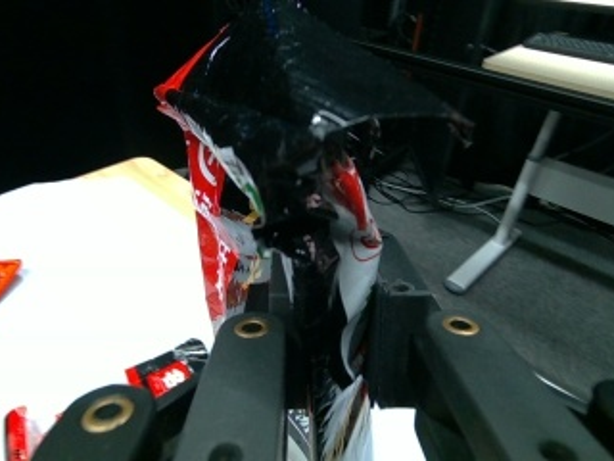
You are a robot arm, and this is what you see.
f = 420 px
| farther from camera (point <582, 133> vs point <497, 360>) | point <582, 133> |
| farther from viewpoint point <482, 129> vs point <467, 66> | point <482, 129> |
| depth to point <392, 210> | 1.85m |
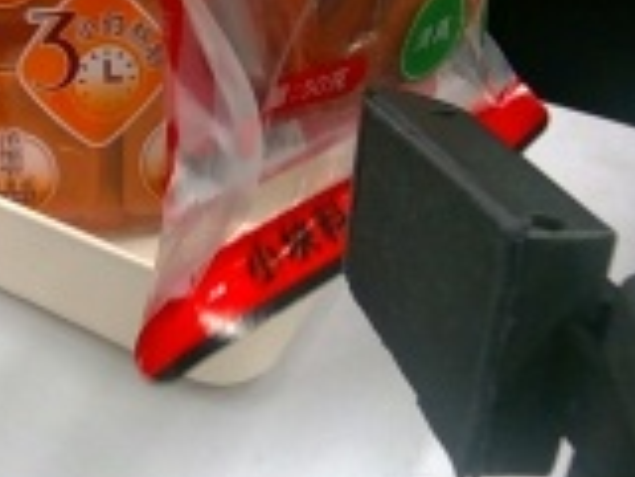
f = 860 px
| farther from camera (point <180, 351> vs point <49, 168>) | point <49, 168> |
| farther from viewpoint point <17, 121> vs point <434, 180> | point <17, 121> |
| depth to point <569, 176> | 0.44m |
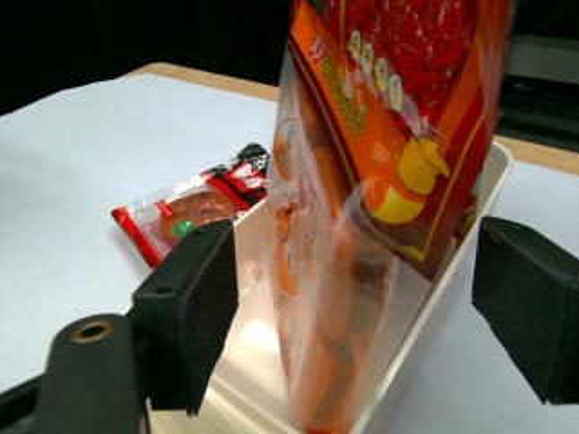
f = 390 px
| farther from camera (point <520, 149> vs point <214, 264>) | point <520, 149> |
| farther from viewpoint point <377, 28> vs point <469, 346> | point <469, 346> |
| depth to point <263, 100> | 0.53m |
